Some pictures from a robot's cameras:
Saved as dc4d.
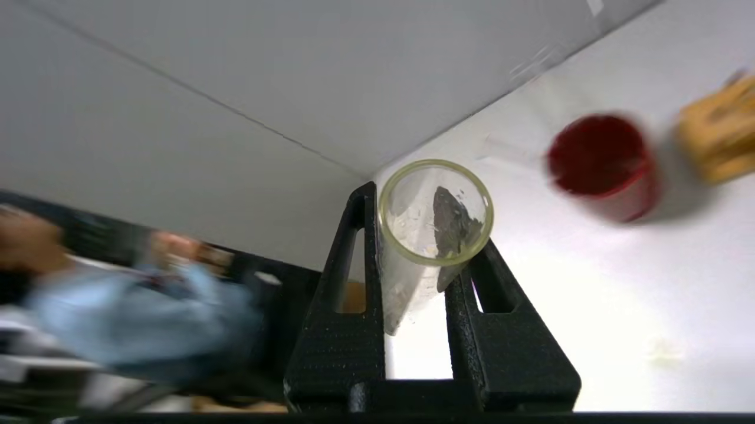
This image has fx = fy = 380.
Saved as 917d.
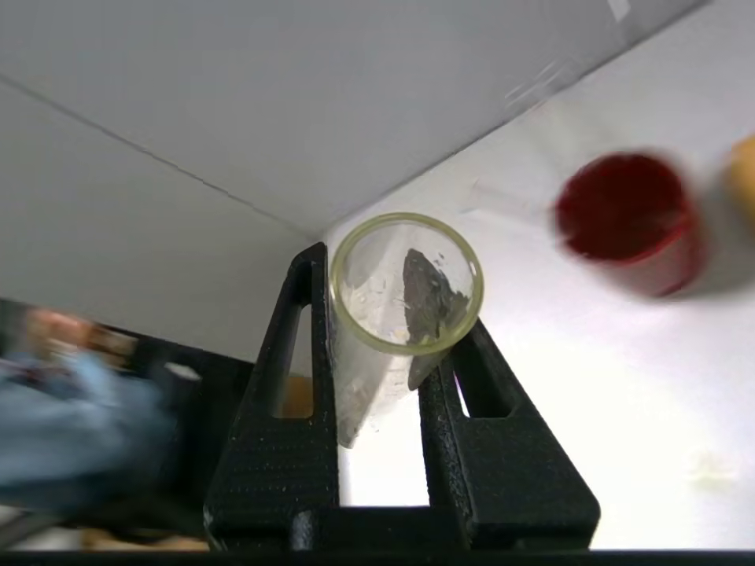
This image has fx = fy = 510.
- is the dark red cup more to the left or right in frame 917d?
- right
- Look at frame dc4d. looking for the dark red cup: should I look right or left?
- right
